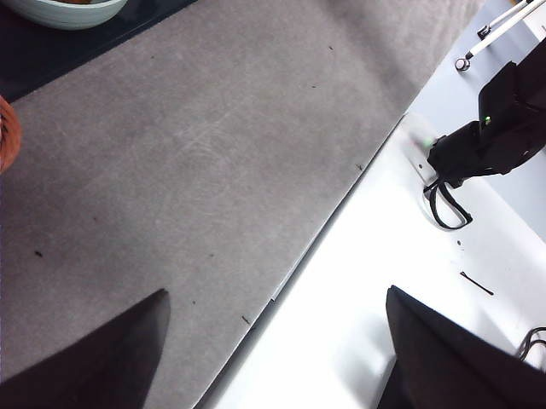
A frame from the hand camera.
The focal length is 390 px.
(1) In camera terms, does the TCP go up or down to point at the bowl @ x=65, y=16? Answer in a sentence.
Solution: To point straight at the bowl @ x=65, y=16, the robot's hand shifts in its camera picture up.
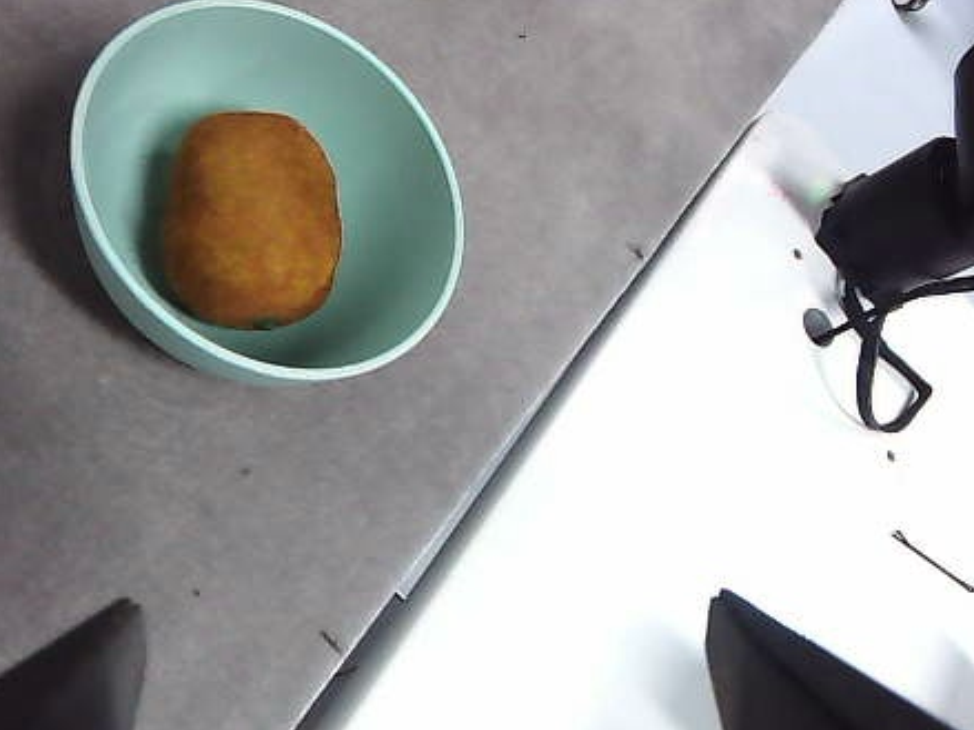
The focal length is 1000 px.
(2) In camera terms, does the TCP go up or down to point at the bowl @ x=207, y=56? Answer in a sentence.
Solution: To point straight at the bowl, the robot's hand shifts in its camera picture up.
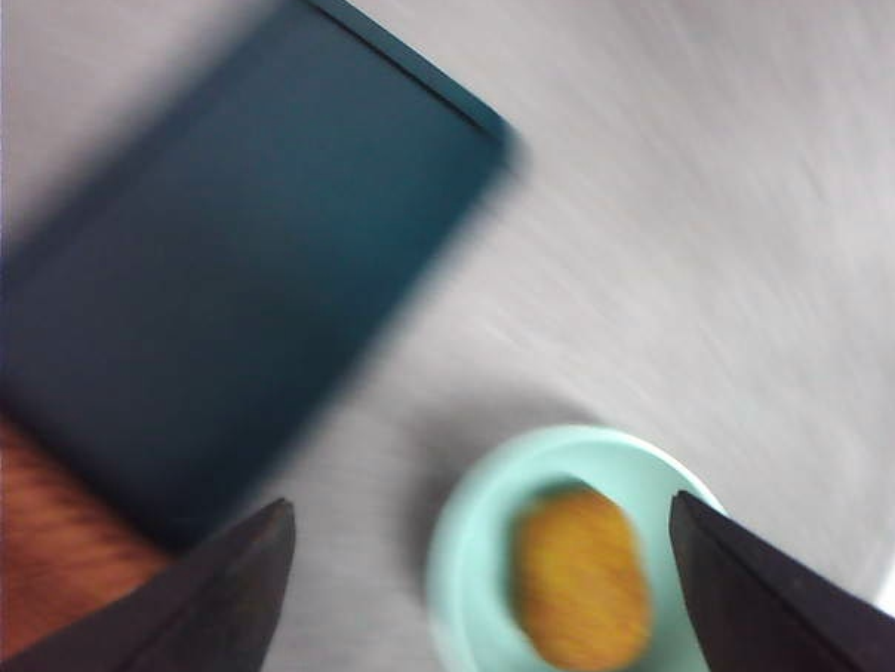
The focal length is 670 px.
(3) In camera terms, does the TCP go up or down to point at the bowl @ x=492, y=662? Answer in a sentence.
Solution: To point straight at the bowl, the robot's hand shifts in its camera picture down.
